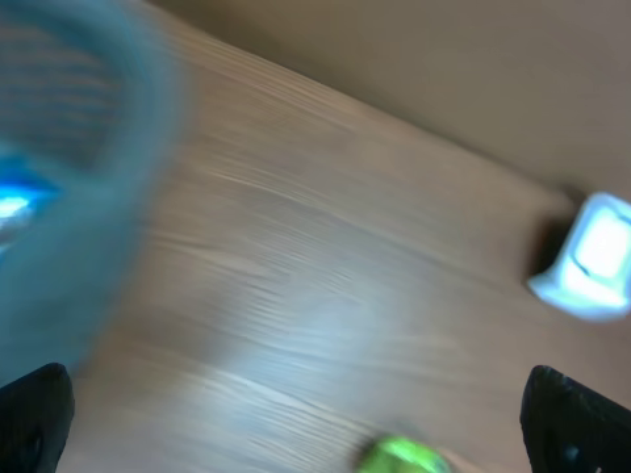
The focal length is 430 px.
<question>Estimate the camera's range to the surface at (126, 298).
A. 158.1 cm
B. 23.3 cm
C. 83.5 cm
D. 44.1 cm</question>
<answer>D</answer>
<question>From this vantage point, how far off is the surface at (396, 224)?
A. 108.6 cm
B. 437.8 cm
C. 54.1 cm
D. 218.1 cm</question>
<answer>C</answer>
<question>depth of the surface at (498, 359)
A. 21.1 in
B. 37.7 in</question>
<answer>A</answer>
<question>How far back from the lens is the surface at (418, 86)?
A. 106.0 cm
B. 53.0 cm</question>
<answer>B</answer>
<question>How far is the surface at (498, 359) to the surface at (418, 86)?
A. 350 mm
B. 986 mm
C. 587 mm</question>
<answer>A</answer>
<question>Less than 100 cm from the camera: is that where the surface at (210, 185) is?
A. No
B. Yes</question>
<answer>B</answer>
